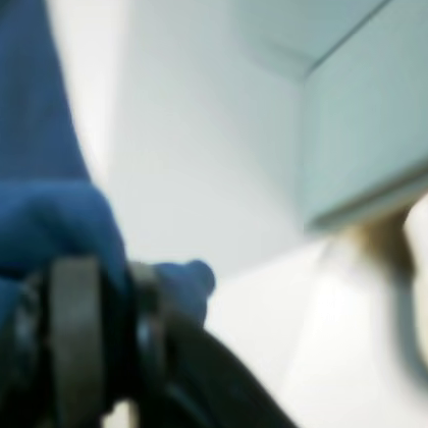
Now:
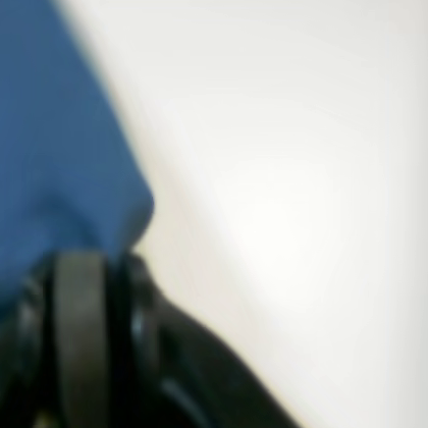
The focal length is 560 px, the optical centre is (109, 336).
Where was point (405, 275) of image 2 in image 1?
[105, 156]
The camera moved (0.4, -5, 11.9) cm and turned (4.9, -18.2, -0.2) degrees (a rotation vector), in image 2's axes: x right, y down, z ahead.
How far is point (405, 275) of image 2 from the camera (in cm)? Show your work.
Match in image 1: (105, 156)
Lens distortion: small
Corrected for the turn = (105, 156) rotated by (-4.9, 18.2, 0.2) degrees = (287, 201)
Parallax in x = 287 - 405 = -118 px
Pixels from centre = 287 - 109 = 178 px
Depth = (focal length * move right - pixels from centre * move ahead) / parallax = (560 * 0.4 - 178 * 11.9) / (-118) = (224 - 2118.2) / (-118) = -1894.2 / (-118) = 16.1 cm
